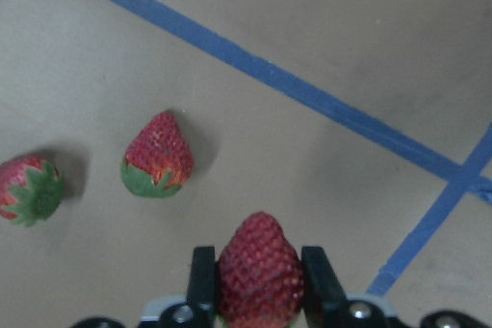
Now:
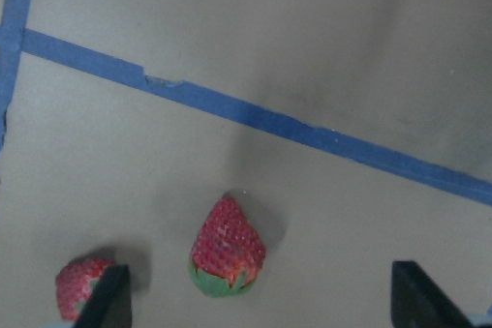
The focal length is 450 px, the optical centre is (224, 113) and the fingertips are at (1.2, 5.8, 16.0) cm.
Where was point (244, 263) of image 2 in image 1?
[171, 164]
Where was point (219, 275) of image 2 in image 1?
[146, 170]
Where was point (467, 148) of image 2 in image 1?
[383, 96]
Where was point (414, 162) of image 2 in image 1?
[336, 102]
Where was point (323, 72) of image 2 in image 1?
[268, 5]
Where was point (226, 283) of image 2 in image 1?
[151, 178]
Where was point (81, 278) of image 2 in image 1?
[18, 165]
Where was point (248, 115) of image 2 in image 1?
[197, 36]
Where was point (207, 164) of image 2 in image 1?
[154, 78]
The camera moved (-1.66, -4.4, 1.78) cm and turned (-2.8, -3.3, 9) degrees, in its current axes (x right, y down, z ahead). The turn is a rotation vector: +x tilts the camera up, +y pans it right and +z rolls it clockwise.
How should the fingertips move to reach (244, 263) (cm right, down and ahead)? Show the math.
Same point in image 1: (171, 164)
Lens distortion: small
Without the rotation = (171, 164) rotated by (2.8, 3.3, -9) degrees = (204, 147)
Disparity in y = 147 - 263 = -116 px
Pixels from centre = 147 - 113 = 34 px
Depth = (focal length * move down - pixels from centre * move ahead) / disparity = (450 * (-4.4) - 34 * 1.78) / (-116) = (-1980 - 60.52) / (-116) = -2040.52 / (-116) = 17.6 cm
Right of the camera = (x - centre x) * depth / focal length = (244 - 224) * 17.6 / 450 = 0.8 cm
Down from the camera = (y - centre y) * depth / focal length = (263 - 113) * 17.6 / 450 = 5.9 cm
From the fingertips = (right, down, depth) - fingertips = (0.8, 5.9, 17.6) - (1.2, 5.8, 16.0) = (-0.4, 0.1, 1.6) cm
Would the fingertips close on that exact spot? no
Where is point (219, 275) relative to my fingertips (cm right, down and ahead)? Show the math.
Same point in image 1: (146, 170)
Lens distortion: small
Without the rotation = (146, 170) rotated by (2.8, 3.3, -9) degrees = (181, 157)
Disparity in y = 157 - 275 = -118 px
Pixels from centre = 157 - 113 = 44 px
Depth = (focal length * move down - pixels from centre * move ahead) / disparity = (450 * (-4.4) - 44 * 1.78) / (-118) = (-1980 - 78.32) / (-118) = -2058.32 / (-118) = 17.4 cm
Right of the camera = (x - centre x) * depth / focal length = (219 - 224) * 17.4 / 450 = -0.2 cm
Down from the camera = (y - centre y) * depth / focal length = (275 - 113) * 17.4 / 450 = 6.3 cm
From the fingertips = (right, down, depth) - fingertips = (-0.2, 6.3, 17.4) - (1.2, 5.8, 16.0) = (-1.4, 0.5, 1.4) cm
Would the fingertips close on that exact spot? maybe
